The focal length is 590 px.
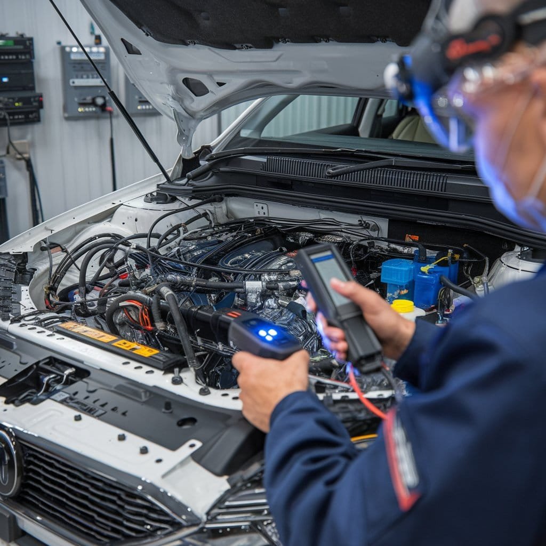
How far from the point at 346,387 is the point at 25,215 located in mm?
4627

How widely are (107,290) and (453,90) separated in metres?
1.59

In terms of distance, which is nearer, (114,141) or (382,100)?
(382,100)

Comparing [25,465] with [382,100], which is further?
[382,100]

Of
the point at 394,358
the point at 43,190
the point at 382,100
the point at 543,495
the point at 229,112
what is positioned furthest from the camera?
the point at 229,112

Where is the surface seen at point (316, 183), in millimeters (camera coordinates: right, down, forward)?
(178, -363, 2375)

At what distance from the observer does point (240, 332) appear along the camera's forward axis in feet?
4.23

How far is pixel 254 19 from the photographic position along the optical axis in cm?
186

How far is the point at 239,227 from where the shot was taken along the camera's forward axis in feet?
8.45

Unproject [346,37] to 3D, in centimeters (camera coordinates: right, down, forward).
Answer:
(23, -75, 186)

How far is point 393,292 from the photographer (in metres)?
2.03

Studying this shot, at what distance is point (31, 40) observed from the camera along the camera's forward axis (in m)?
4.80

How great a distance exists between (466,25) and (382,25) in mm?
1072

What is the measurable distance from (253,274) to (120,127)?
4.16m

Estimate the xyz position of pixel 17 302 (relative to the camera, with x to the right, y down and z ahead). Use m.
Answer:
(-0.86, 0.10, 1.98)

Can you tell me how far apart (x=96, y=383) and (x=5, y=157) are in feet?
13.4

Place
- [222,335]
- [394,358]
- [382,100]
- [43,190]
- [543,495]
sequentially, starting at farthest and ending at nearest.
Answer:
[43,190] > [382,100] > [222,335] > [394,358] > [543,495]

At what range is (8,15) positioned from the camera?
4.76m

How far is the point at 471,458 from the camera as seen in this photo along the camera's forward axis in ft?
2.24

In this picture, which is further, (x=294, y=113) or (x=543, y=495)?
(x=294, y=113)

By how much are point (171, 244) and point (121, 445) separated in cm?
129

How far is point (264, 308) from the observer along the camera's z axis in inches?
77.9

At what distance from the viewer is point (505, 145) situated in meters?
0.75
